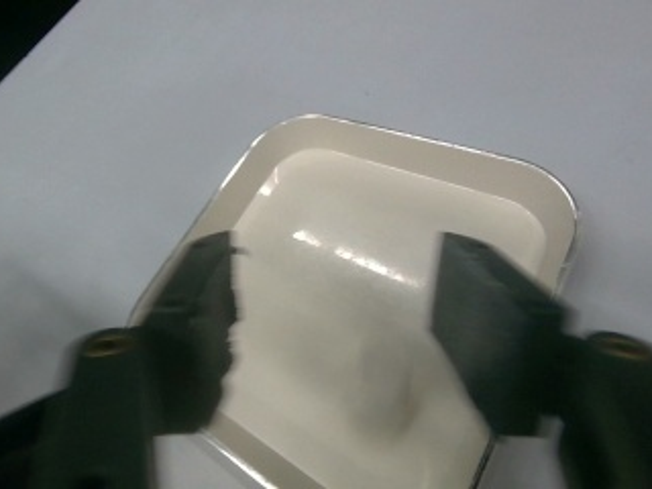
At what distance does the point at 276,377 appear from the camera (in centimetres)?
17.9

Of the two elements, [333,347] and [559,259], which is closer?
[559,259]

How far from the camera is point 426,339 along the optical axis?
172 millimetres

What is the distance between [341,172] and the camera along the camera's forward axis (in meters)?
0.22

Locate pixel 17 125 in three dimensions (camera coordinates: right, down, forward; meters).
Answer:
(-0.250, -0.097, 0.338)

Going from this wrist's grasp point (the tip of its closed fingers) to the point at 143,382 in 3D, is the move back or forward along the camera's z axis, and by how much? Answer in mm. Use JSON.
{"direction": "back", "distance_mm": 54}

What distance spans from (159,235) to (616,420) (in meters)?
0.22

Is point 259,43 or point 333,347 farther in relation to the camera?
point 259,43

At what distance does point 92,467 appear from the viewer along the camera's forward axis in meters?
0.04

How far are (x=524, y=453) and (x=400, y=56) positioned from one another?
0.676 ft

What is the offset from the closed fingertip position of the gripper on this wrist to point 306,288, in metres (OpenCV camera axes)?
(-0.009, 0.013, 0.083)

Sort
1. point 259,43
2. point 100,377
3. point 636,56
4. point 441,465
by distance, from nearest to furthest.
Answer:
point 100,377 → point 441,465 → point 636,56 → point 259,43

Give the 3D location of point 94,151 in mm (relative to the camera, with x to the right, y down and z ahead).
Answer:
(-158, -64, 290)

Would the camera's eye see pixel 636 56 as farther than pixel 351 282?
Yes

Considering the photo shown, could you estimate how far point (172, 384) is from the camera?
0.07m

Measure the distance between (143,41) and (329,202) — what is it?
244 mm

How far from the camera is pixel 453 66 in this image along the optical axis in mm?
240

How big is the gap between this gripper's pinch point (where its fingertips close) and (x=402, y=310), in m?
0.08

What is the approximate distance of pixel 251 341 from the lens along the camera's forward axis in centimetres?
19.0

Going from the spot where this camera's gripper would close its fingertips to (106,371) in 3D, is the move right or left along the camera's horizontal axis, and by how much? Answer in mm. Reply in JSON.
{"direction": "left", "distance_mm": 30}

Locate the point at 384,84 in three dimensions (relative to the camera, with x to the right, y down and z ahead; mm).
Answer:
(32, -88, 247)

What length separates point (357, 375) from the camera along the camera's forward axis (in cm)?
17.1

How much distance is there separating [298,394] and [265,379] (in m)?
0.01

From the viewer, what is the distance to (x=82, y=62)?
1.176 ft

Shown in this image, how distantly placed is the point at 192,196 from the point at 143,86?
126mm

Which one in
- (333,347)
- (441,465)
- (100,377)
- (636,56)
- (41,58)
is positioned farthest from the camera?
(41,58)

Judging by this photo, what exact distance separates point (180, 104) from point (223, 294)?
0.24 meters
